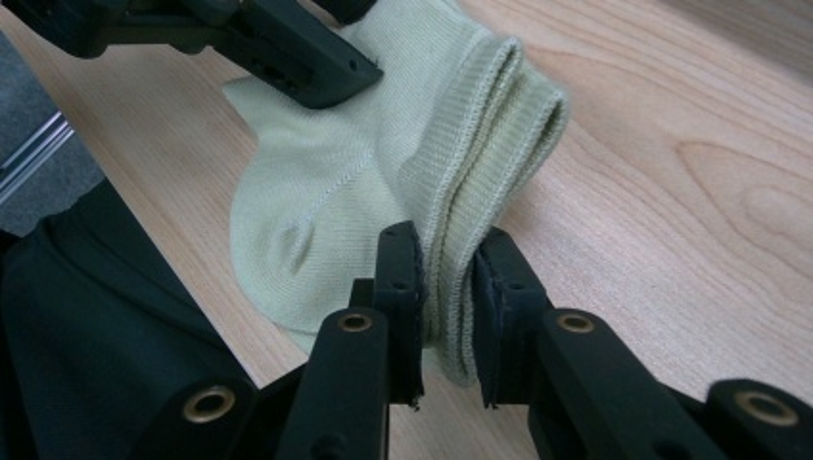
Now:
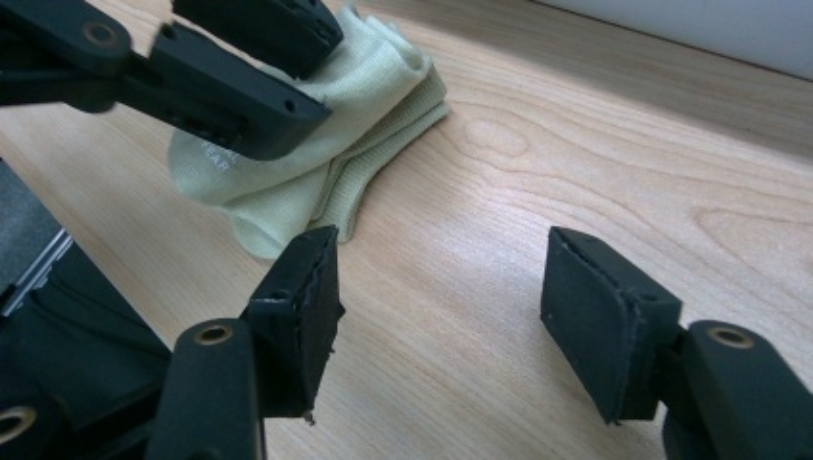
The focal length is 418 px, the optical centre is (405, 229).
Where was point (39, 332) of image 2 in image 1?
[58, 284]
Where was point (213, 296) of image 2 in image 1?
hidden
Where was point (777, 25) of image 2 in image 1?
out of view
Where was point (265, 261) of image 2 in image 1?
hidden
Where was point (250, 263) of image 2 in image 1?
hidden
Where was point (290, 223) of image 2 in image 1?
hidden
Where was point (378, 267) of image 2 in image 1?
hidden
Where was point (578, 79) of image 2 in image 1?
out of view
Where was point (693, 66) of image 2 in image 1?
out of view
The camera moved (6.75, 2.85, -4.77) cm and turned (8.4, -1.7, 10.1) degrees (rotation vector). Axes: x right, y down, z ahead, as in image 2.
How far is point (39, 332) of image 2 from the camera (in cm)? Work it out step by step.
Same point in image 1: (58, 284)
Lens distortion: small
Without the rotation = (58, 284) rotated by (-8.4, 1.7, -10.1) degrees = (85, 407)
Parallax in y = 407 − 332 = 75 px
Pixels from centre = 407 − 229 = 178 px
Depth = (focal length × move down − pixels from centre × move ahead) / parallax = (418 × 2.85 − 178 × (-4.77)) / 75 = (1191.3 − (-849.06)) / 75 = 2040.36 / 75 = 27.2 cm
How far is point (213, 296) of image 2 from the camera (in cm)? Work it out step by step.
Same point in image 1: hidden, so can't triangulate
Estimated depth ≈ 15.9 cm
